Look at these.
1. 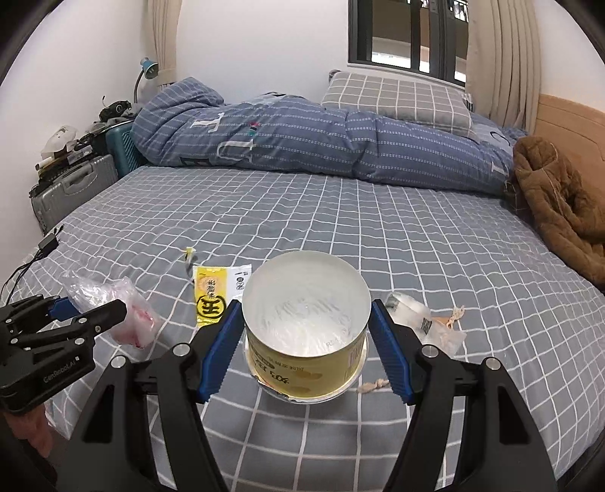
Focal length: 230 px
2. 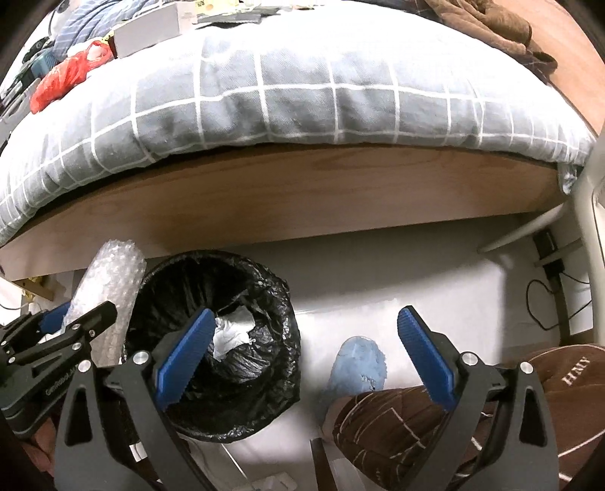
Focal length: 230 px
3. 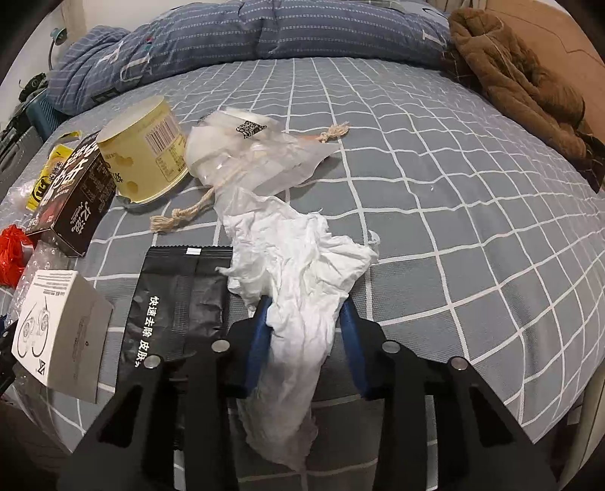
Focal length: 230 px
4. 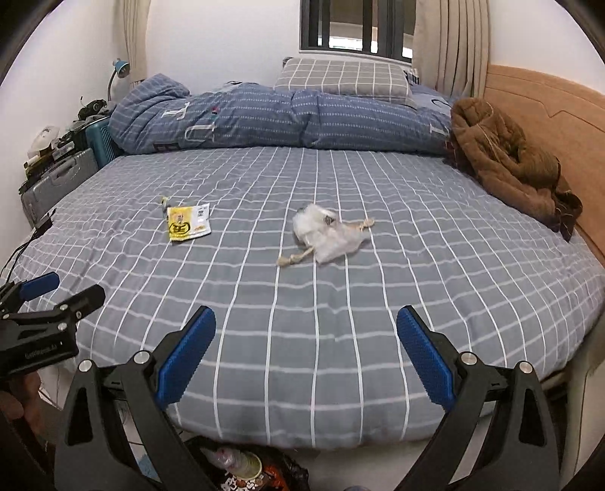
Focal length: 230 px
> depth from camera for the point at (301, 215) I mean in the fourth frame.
Roughly 34.4 cm from the viewpoint.
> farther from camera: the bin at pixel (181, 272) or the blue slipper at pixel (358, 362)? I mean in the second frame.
The blue slipper is farther.
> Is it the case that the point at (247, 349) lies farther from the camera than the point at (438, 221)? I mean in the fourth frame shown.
no
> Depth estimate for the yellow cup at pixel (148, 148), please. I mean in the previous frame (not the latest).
Estimated at 12.4 cm.
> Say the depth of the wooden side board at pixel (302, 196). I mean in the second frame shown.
The wooden side board at pixel (302, 196) sits about 25.3 cm away.
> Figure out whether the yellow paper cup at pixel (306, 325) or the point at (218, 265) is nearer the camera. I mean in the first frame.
the yellow paper cup at pixel (306, 325)
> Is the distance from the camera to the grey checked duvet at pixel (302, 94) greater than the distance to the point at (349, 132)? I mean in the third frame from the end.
no
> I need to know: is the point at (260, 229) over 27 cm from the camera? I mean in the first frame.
yes
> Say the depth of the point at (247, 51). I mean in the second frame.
It's about 11.2 cm away.
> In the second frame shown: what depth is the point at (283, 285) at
30.7 cm.
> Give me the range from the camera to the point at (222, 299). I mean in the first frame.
28.4 cm from the camera.
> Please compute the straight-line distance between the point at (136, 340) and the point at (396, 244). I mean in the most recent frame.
My estimate is 39.1 cm.
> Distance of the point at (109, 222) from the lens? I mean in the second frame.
Close to 21.3 cm.
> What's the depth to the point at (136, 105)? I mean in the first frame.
Somewhere near 81.1 cm.
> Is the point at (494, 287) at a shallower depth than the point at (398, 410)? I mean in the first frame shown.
no
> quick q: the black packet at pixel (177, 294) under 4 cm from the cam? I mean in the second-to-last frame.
no
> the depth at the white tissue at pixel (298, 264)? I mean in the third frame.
Depth: 10.8 cm.
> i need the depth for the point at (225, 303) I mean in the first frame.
27.8 cm from the camera.
